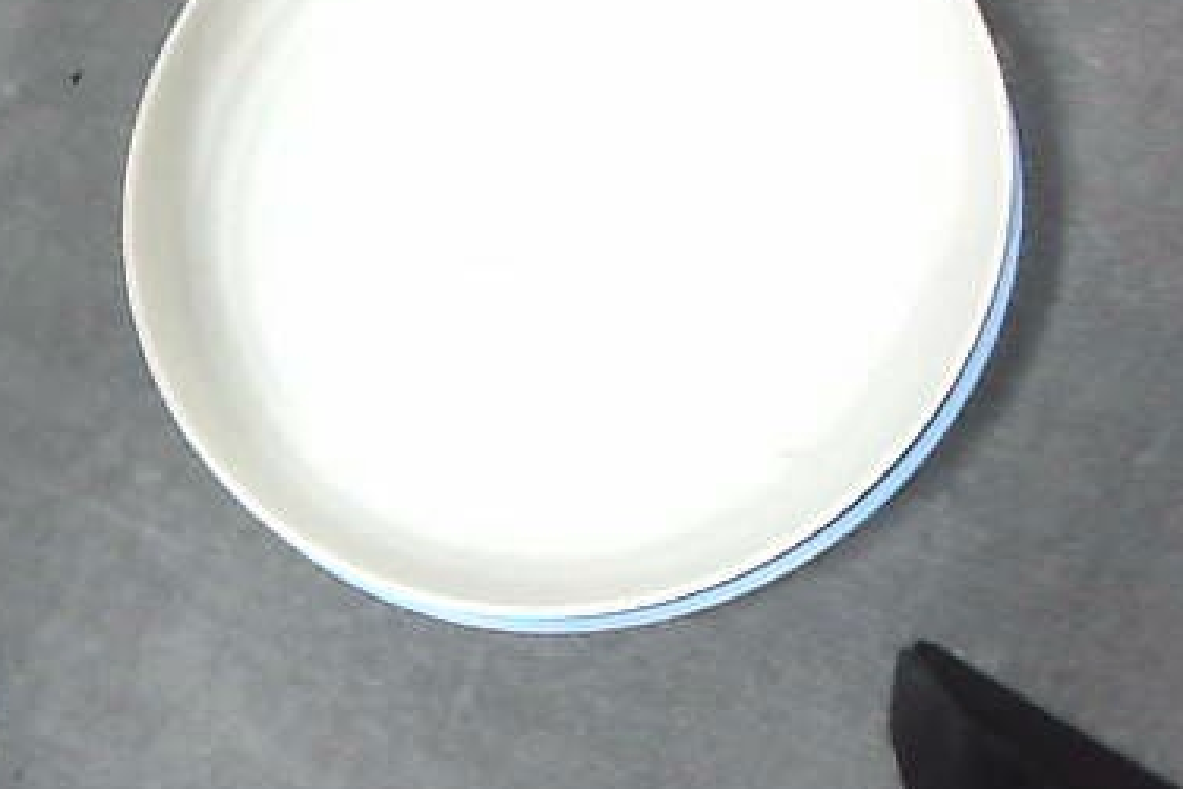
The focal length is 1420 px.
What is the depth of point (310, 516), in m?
0.331
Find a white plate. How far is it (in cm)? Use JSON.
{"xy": [572, 175], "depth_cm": 35.8}
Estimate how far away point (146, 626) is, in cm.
34.8
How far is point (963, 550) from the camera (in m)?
0.308
